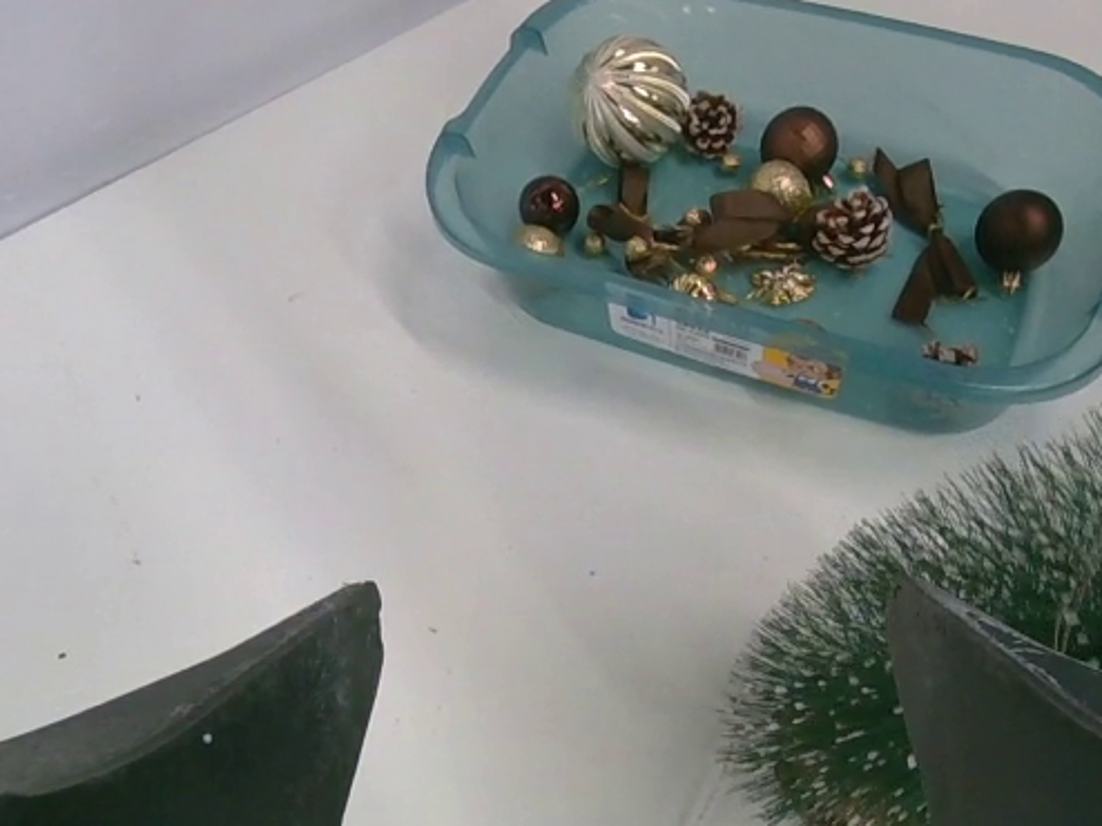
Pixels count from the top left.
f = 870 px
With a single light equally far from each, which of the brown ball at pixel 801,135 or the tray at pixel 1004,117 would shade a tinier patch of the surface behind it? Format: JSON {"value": "the brown ball"}
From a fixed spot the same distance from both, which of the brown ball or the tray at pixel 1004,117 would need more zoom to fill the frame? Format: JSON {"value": "the brown ball"}
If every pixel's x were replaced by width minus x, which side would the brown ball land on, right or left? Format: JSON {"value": "left"}
